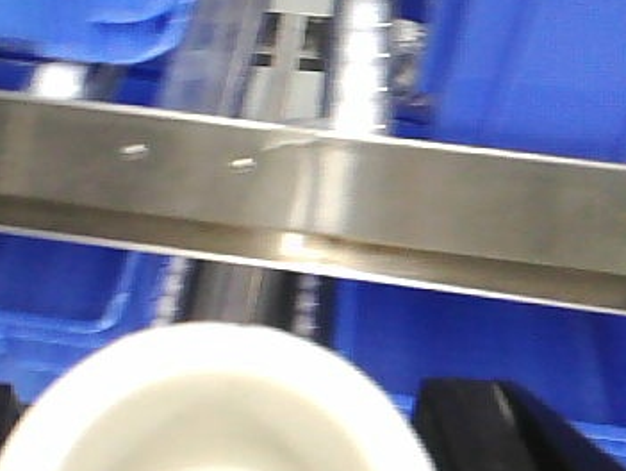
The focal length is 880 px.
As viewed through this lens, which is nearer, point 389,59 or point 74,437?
point 74,437

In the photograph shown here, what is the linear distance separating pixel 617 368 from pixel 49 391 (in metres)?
0.953

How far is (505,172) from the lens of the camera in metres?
0.450

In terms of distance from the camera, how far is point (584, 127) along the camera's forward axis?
0.436 m

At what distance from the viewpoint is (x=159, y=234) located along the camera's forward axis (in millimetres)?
474

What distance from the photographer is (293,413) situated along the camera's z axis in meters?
0.108

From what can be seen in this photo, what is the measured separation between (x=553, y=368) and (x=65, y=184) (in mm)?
680

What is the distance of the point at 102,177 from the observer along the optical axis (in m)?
0.456

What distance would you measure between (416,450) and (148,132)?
14.17 inches

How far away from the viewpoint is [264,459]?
0.113 meters

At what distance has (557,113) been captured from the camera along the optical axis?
1.433ft

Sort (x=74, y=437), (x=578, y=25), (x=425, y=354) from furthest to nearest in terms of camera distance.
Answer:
(x=425, y=354)
(x=578, y=25)
(x=74, y=437)

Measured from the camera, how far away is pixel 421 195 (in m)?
0.458

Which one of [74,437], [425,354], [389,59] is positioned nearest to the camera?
[74,437]

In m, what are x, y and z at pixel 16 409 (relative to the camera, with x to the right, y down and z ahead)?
(-0.035, 0.021, 0.103)

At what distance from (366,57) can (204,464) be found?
1.432 feet

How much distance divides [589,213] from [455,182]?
0.069m

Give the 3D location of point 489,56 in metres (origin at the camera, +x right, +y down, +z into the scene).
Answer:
(0.083, -0.086, 0.433)

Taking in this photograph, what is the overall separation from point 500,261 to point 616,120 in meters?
0.093

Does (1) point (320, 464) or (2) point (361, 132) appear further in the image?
(2) point (361, 132)

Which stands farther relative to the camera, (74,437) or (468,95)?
(468,95)

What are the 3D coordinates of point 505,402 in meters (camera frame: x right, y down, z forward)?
(0.024, 0.021, 0.116)

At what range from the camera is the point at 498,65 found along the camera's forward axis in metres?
0.433
